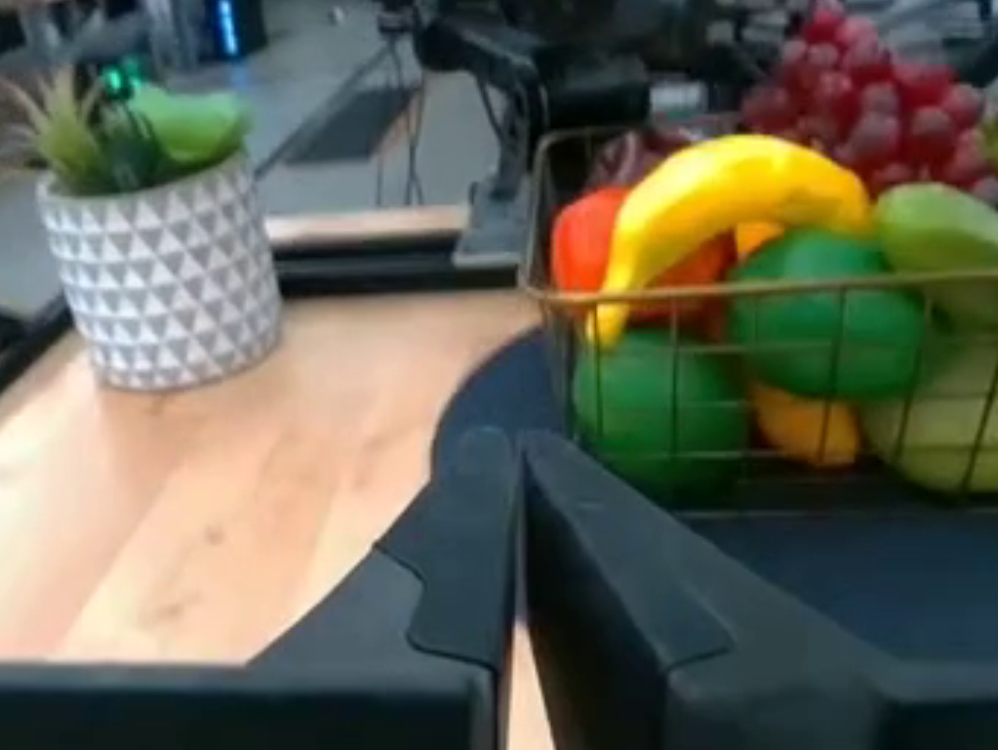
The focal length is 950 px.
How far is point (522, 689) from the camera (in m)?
0.340
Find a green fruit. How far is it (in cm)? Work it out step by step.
Pixel: (665, 440)
Edge pixels: (574, 378), (743, 452)
Span in pixels = √((743 - 574)² + (452 - 378)²) = 184 px
Physical span ≈ 7.5 cm
Depth = focal length × physical span / span in pixels = 950 × 7.5 / 184 = 38.7 cm
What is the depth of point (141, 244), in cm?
54.1
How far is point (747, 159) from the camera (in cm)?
35.6
